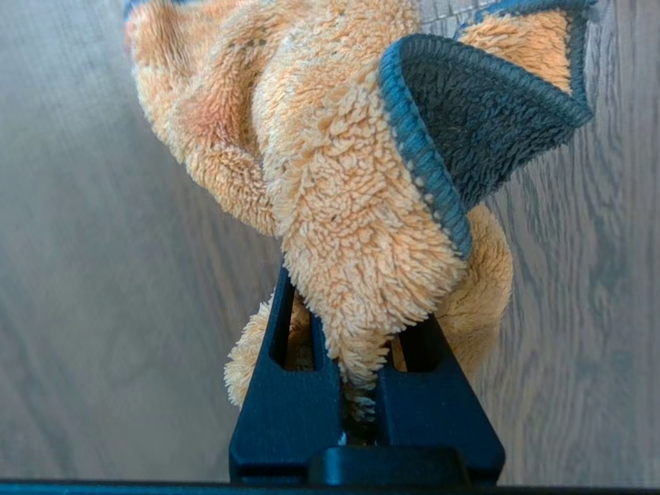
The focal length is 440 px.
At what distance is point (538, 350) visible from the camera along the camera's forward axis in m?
0.287

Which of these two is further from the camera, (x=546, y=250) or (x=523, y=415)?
(x=523, y=415)

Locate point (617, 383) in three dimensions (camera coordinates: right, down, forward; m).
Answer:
(0.184, 0.088, 0.291)

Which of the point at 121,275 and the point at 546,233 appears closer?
the point at 546,233

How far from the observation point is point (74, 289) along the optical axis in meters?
0.297

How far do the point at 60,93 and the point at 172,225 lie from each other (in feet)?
0.334

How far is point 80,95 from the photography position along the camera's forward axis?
9.97 inches

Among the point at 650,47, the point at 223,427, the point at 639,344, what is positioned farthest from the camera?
the point at 223,427

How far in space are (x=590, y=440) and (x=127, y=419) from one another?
0.335 metres

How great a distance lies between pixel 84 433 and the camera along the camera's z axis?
341 millimetres

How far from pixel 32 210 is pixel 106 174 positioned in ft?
0.202

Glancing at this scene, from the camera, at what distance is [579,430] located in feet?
0.997

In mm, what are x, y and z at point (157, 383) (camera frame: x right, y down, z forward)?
(-128, 101, 318)

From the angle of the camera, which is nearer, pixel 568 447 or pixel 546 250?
pixel 546 250

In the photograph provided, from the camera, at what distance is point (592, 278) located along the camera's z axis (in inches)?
10.60

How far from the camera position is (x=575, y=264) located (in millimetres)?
267

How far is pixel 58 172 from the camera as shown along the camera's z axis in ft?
0.885

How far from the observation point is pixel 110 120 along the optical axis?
25.7 cm

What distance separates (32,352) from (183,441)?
5.24 inches

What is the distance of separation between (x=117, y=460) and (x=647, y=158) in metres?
0.422

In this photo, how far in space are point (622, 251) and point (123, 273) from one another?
1.018 feet

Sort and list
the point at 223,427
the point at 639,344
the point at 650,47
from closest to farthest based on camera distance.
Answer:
the point at 650,47 < the point at 639,344 < the point at 223,427

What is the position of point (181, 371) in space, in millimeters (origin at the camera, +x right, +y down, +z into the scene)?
(-108, 90, 313)
